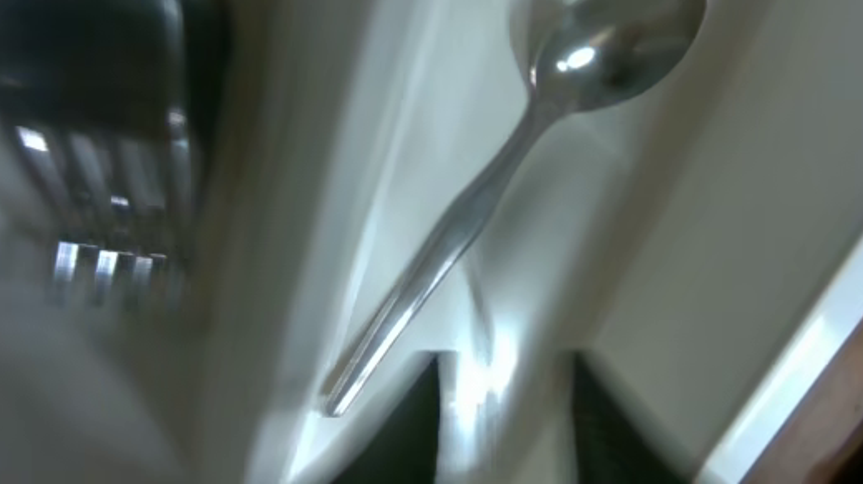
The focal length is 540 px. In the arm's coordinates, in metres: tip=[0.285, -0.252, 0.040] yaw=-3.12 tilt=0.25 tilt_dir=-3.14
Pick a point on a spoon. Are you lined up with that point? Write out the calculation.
Spoon: at (618, 42)
Spot straight below the gripper: (462, 242)
Offset right in the image ≈ 0.034 m
Offset up in the image ≈ 0.049 m
Image right, in the arm's axes = (cos(yaw), sin(yaw)) = (cos(-3.12), sin(-3.12)) = (-1.000, -0.022)
Image up, in the arm's axes = (-sin(yaw), cos(yaw)) = (0.022, -1.000)
Move = offset right × image right + offset up × image up = 0.034 × (-1.000, -0.022) + 0.049 × (0.022, -1.000) = (-0.033, -0.050) m
Goal = tip + move = (0.285, -0.252) + (-0.033, -0.050) = (0.252, -0.302) m
Distance to move = √((-0.033)² + (-0.050)²) = 0.060 m
Lined up (within 0.02 m)? 0.060 ≥ 0.02, so no
